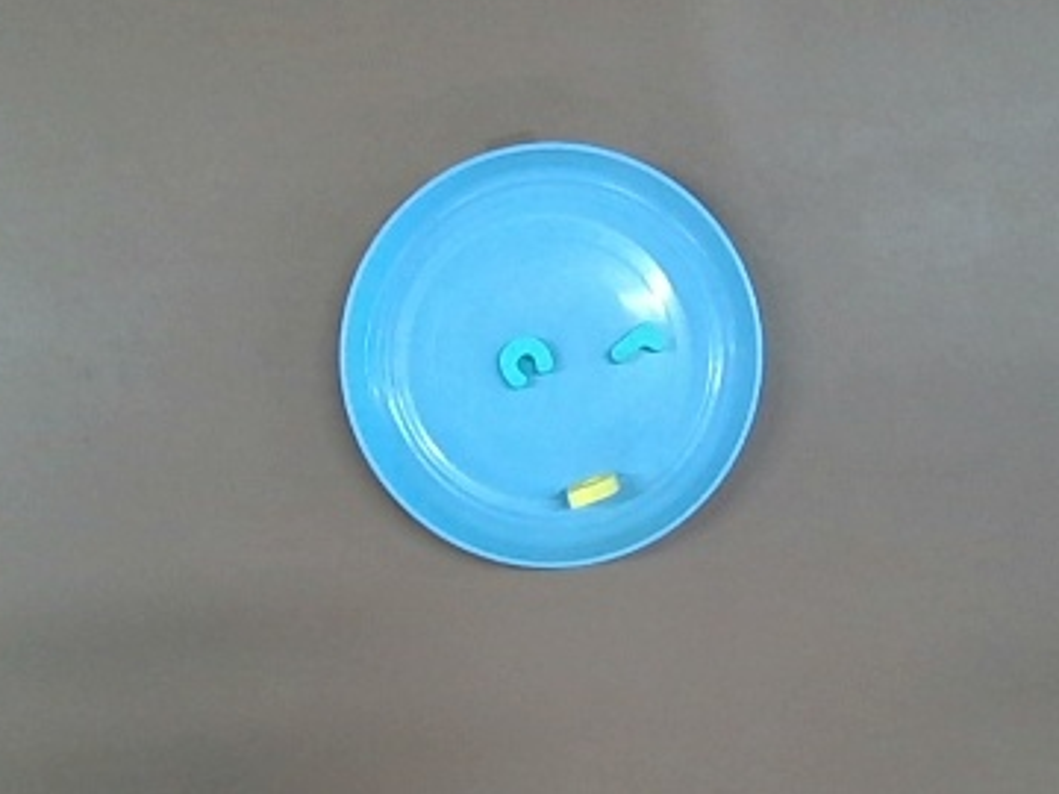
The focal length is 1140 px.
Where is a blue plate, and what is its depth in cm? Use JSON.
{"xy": [551, 345], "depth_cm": 54.9}
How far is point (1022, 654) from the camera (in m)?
0.564
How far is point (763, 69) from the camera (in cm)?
54.1
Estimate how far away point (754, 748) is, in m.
0.571
